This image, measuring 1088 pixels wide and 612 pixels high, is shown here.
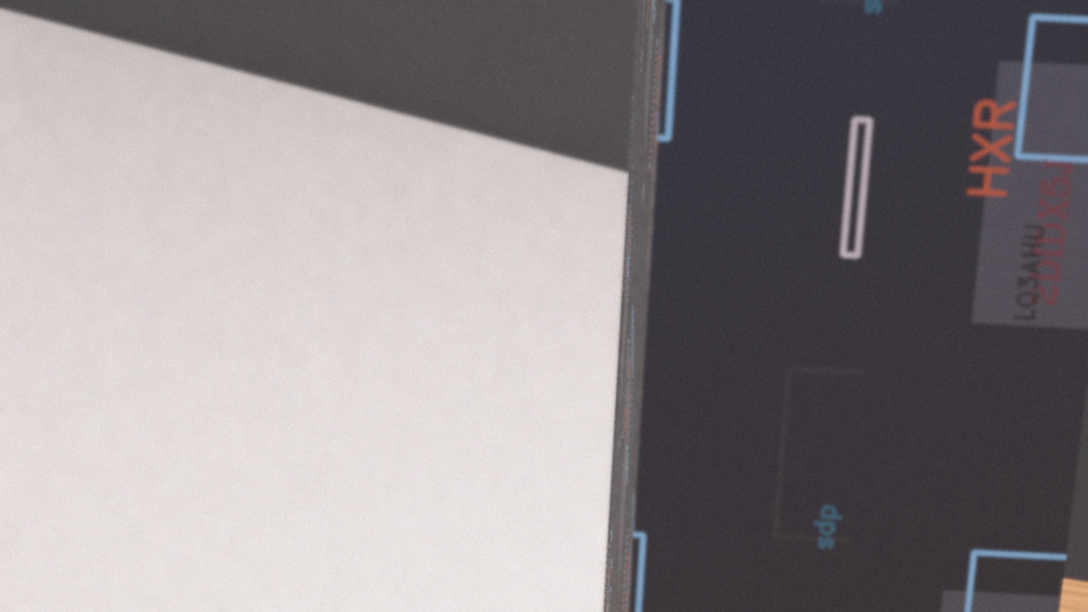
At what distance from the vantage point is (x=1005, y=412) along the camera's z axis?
340mm

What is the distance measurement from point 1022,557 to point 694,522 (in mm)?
41

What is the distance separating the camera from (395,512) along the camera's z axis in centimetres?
266.2

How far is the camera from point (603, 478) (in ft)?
9.040

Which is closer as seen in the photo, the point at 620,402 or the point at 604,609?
the point at 620,402

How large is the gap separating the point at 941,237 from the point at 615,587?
126 mm

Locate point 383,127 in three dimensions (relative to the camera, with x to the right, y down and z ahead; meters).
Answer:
(-0.216, -0.241, 3.791)

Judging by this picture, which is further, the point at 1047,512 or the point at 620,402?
the point at 620,402

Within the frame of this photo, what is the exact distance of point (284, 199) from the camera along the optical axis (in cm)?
349.4

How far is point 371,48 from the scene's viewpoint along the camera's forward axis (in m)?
3.849

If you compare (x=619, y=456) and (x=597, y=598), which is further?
(x=597, y=598)

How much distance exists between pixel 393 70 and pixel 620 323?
3337mm

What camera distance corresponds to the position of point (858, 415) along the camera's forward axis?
0.341 m

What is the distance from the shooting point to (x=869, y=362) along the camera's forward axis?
13.31 inches

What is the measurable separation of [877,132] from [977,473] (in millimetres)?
46

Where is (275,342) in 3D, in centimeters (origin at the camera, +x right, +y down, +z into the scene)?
(-29.1, 3.9, 305.0)

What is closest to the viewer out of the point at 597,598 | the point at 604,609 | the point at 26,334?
the point at 604,609

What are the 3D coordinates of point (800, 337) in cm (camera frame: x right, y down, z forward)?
(3.1, 0.4, 33.7)

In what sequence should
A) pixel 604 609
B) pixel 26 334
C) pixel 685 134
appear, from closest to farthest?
pixel 685 134 → pixel 604 609 → pixel 26 334

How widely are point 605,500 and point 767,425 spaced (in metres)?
2.373

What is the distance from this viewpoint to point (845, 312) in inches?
13.23

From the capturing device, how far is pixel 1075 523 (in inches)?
42.28

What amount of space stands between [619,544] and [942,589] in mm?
92
